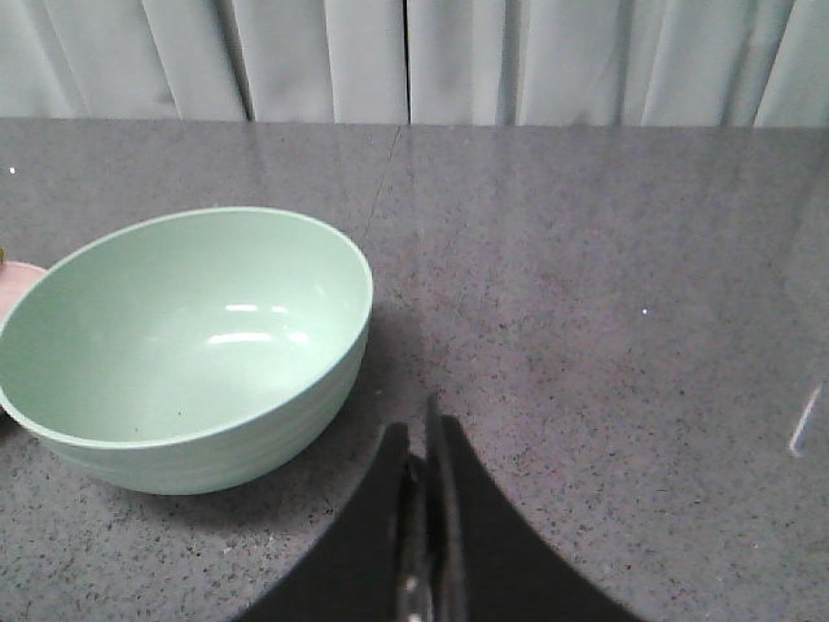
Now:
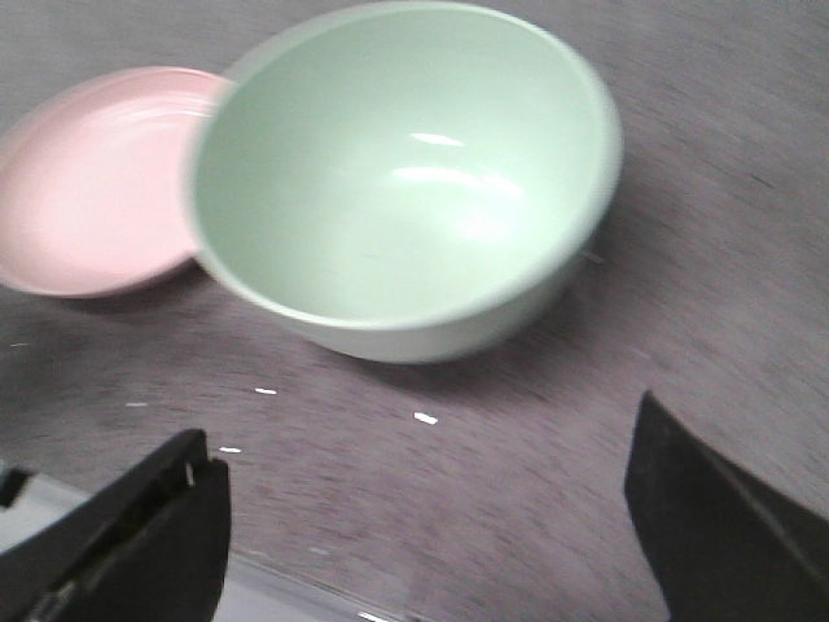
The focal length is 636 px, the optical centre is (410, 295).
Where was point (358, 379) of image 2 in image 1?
[159, 525]
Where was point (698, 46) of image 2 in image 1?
[449, 234]
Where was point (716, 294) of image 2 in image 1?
[473, 410]
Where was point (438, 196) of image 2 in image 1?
[240, 354]
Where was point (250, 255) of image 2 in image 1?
[49, 410]
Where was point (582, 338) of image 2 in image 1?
[368, 458]
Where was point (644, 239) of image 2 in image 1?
[416, 374]
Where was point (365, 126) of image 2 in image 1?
[172, 299]
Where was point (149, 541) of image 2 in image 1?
on the gripper
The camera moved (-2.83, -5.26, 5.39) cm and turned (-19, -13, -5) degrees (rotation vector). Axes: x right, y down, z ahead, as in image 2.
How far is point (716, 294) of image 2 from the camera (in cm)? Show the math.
In image 1: (473, 410)
Lens distortion: small
With the camera's turn undone = (473, 410) rotated by (19, 13, 5) degrees = (624, 209)
Disparity in x = 624 - 716 = -92 px
Pixels from centre = 624 - 410 = 214 px
Depth = (focal length * move right - pixels from centre * move ahead) / disparity = (636 * (-2.83) - 214 * 5.39) / (-92) = (-1799.88 - 1153.46) / (-92) = -2953.34 / (-92) = 32.1 cm
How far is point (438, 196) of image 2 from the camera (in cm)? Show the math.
In image 1: (240, 354)
Lens distortion: small
With the camera's turn undone = (240, 354) rotated by (19, 13, 5) degrees = (392, 132)
Disparity in y = 132 - 196 = -64 px
Pixels from centre = 132 - 295 = -163 px
Depth = (focal length * move down - pixels from centre * move ahead) / disparity = (636 * (-5.26) - (-163) * 5.39) / (-64) = (-3345.36 - (-878.57)) / (-64) = -2466.79 / (-64) = 38.5 cm
